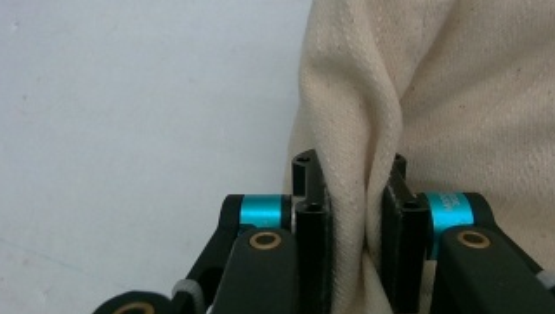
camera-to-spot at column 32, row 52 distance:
8.6 in
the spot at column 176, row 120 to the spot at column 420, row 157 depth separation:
2.5 in
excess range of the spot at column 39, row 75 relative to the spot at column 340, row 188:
4.8 in
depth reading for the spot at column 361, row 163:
3.6 in
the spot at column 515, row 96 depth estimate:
3.5 in
